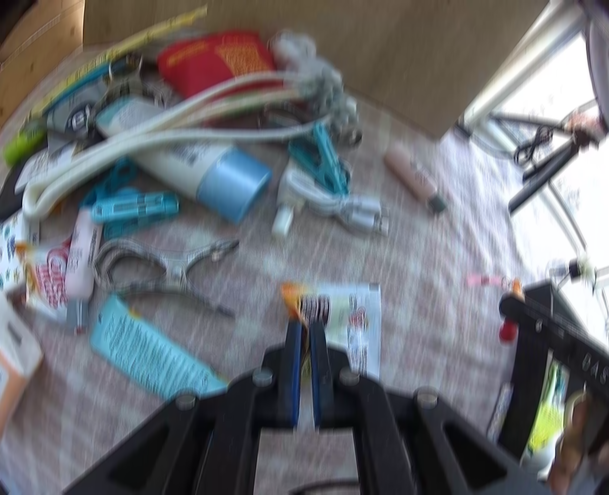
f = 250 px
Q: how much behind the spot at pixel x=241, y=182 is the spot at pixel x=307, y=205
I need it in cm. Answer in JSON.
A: {"result_cm": 3.7}
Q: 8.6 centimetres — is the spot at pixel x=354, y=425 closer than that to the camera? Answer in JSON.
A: {"result": true}
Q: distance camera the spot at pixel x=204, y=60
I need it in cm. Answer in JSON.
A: {"result_cm": 15.2}
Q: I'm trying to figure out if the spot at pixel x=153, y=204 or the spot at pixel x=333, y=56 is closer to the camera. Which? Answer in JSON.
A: {"result": "spot at pixel x=153, y=204"}
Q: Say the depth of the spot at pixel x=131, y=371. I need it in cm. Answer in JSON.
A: {"result_cm": 11.0}
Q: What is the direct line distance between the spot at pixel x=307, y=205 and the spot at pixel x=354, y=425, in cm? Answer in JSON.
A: {"result_cm": 14.7}
